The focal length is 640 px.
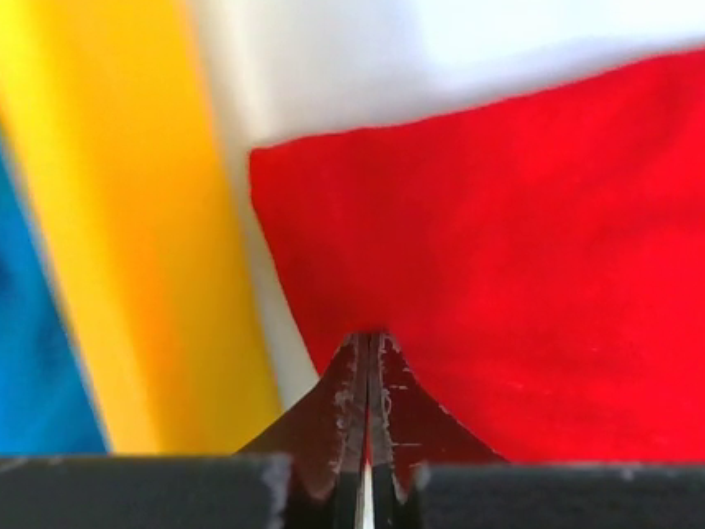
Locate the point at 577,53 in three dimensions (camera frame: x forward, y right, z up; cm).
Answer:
(12.5, 4.4, 4.2)

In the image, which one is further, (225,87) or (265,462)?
(225,87)

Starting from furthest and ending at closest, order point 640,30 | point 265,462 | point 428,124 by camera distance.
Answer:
1. point 428,124
2. point 640,30
3. point 265,462

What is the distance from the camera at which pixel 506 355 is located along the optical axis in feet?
0.488

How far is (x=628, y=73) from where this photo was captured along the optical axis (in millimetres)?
123

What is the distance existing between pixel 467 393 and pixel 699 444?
5.2 centimetres

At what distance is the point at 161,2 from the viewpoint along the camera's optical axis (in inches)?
5.62

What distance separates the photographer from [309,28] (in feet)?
0.465

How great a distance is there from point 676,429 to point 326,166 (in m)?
0.099

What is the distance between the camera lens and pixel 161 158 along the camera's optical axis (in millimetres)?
139

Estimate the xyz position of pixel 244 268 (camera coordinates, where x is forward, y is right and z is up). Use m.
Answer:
(0.162, -0.027, -0.001)

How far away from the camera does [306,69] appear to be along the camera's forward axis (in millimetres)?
145

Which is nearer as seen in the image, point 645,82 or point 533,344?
point 645,82

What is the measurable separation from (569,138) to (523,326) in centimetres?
4.3

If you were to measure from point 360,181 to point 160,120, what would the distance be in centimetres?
4.6

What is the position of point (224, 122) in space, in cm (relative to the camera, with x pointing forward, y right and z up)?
(15.6, -3.1, 3.4)

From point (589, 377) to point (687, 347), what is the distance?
0.071 feet

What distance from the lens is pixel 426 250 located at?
15.0cm

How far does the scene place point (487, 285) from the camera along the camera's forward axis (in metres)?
0.146

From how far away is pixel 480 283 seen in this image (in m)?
0.147

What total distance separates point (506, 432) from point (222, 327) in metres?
0.072

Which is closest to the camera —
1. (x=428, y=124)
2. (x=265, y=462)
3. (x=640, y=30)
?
(x=265, y=462)
